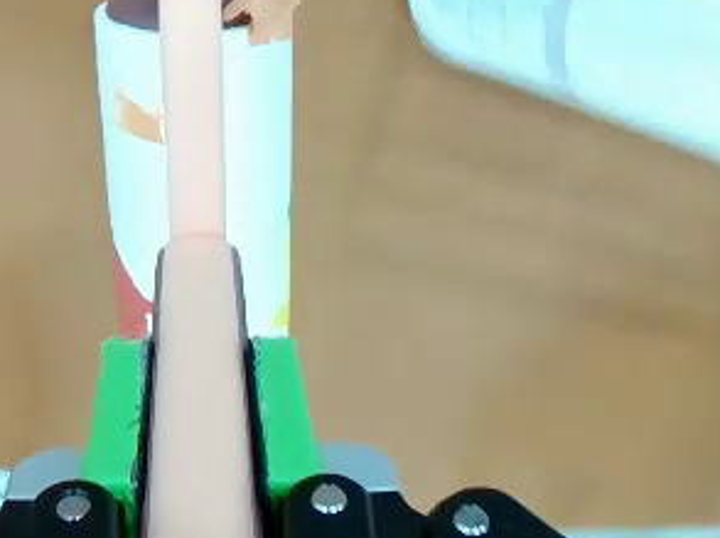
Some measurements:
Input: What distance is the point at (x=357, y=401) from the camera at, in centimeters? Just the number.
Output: 45.3
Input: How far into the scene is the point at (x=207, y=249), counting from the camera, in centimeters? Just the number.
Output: 15.4
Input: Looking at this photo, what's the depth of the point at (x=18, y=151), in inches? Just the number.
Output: 13.7
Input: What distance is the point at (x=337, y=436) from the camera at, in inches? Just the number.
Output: 18.0
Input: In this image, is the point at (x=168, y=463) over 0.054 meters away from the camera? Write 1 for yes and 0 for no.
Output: 1
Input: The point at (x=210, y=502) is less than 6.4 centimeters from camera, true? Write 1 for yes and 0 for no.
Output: 0
